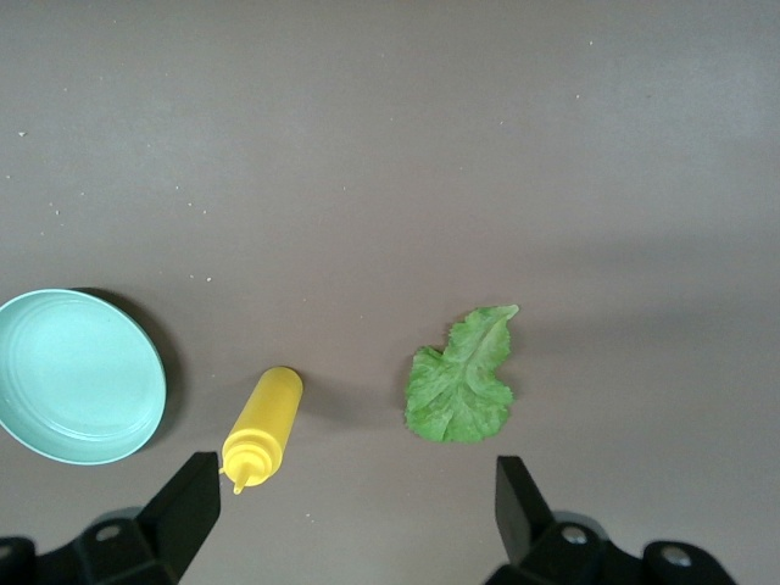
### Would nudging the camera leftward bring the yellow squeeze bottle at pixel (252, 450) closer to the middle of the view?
yes

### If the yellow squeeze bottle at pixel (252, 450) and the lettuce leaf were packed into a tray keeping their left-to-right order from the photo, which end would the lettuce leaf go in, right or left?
right

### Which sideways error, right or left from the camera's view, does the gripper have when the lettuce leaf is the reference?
left

